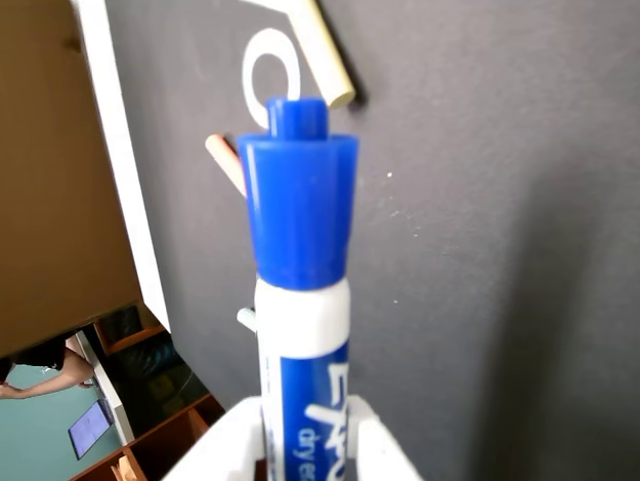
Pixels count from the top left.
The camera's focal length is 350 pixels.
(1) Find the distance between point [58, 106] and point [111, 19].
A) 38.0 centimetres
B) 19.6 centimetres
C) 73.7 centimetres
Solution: B
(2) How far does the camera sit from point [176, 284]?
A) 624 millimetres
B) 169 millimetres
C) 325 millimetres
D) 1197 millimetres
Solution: C
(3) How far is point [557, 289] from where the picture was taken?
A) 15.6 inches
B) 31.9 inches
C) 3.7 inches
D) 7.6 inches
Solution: C
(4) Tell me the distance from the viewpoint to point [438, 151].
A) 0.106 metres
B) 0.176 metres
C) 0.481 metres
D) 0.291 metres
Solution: A
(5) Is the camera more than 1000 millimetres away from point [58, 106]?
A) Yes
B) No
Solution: B
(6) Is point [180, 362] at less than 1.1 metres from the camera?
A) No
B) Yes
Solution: A
